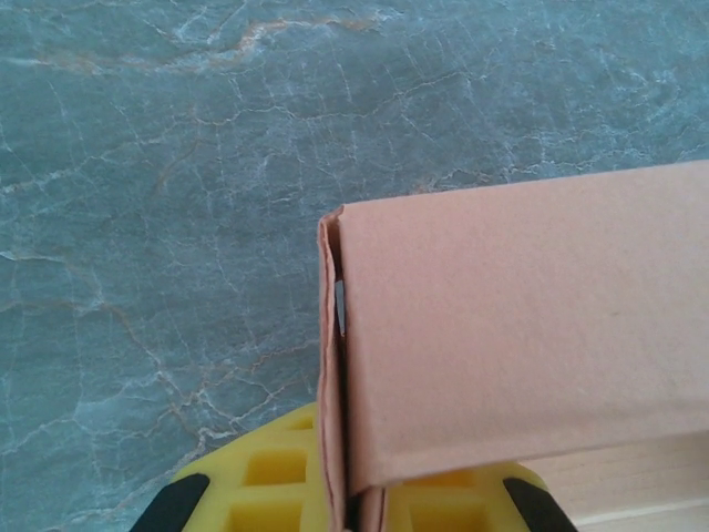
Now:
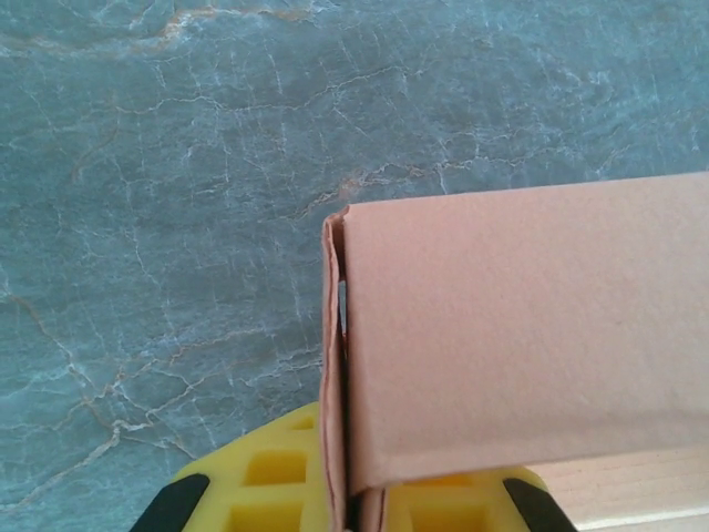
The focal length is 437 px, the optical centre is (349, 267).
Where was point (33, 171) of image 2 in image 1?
[122, 182]
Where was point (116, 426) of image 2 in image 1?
[202, 433]
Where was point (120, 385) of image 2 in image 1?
[204, 393]
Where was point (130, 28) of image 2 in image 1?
[208, 42]
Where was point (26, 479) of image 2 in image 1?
[120, 484]
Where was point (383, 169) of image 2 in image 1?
[451, 175]
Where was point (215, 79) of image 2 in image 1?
[287, 89]
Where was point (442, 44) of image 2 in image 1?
[505, 48]
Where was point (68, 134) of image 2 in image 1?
[153, 146]
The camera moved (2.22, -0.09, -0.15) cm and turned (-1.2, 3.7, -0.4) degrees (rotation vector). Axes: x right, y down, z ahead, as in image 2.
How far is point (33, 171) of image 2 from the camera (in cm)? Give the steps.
Same point in image 1: (122, 182)
Lens distortion: small
Corrected for the turn = (122, 182) rotated by (1.2, -3.7, 0.4) degrees = (84, 167)
Shift in x = 84 - 33 = 51 px
Pixels from centre = 84 - 349 = -265 px
Depth = (focal length * move right - pixels from centre * move ahead) / shift = (437 * 2.22 - (-265) * (-0.15)) / 51 = (970.14 - 39.75) / 51 = 930.39 / 51 = 18.2 cm
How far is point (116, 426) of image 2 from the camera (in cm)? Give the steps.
Same point in image 1: (202, 433)
Lens distortion: small
Corrected for the turn = (202, 433) rotated by (1.2, -3.7, 0.4) degrees = (170, 425)
Shift in x = 170 - 116 = 54 px
Pixels from centre = 170 - 349 = -179 px
Depth = (focal length * move right - pixels from centre * move ahead) / shift = (437 * 2.22 - (-179) * (-0.15)) / 54 = (970.14 - 26.85) / 54 = 943.29 / 54 = 17.5 cm
